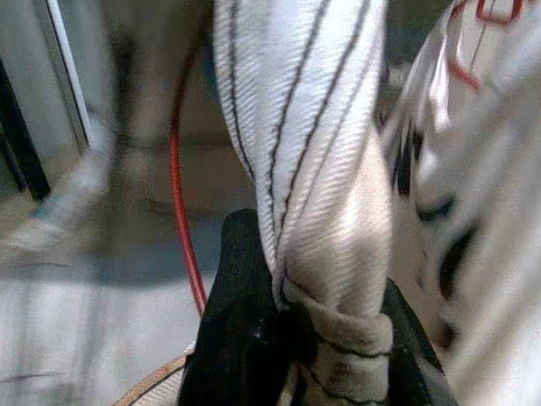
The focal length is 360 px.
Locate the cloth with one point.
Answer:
[326, 210]

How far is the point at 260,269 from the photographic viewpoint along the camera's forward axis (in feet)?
0.23

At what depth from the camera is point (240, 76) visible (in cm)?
6.4

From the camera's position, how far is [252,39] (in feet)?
0.20

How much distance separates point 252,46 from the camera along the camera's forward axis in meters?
0.06
